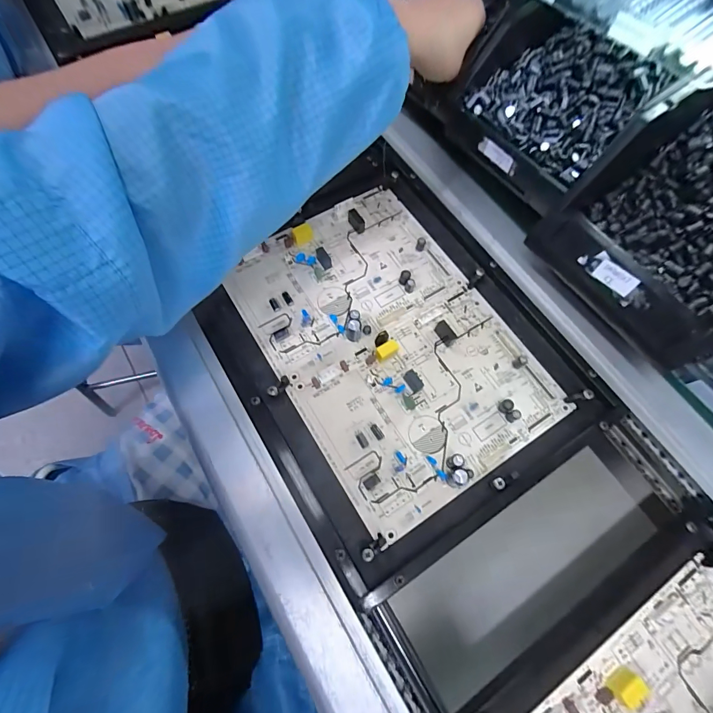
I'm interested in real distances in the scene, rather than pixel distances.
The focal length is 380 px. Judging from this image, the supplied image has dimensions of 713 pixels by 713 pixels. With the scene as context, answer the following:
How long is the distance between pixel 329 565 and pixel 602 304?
0.976 feet

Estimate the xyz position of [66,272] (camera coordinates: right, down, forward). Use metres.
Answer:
(-0.142, -0.041, 0.184)

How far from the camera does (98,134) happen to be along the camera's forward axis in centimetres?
19.9

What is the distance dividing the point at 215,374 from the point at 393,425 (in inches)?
6.07

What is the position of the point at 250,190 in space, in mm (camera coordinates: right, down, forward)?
(-70, -110, 249)

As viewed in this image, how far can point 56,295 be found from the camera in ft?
0.603

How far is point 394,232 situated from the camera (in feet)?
1.258

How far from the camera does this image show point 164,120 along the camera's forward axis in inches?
8.23

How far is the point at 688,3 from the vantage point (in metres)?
0.286

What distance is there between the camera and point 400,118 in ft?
1.308

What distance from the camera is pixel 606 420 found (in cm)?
30.4

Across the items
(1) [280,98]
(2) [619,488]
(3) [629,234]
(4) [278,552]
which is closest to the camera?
(1) [280,98]

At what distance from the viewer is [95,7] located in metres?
0.490

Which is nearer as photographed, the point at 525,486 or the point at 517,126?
the point at 525,486

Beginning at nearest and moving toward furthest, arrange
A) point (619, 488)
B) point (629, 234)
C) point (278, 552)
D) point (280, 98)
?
point (280, 98)
point (278, 552)
point (629, 234)
point (619, 488)

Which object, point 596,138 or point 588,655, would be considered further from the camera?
point 596,138

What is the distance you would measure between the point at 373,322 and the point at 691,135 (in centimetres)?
30.7

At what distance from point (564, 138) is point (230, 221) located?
311 millimetres

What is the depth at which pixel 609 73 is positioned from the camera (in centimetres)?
33.2

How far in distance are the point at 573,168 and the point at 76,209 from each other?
0.376 m

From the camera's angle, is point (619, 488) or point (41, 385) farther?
point (619, 488)

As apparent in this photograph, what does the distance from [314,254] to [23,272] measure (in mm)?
229

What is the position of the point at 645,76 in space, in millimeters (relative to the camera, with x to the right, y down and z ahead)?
(243, -235, 317)
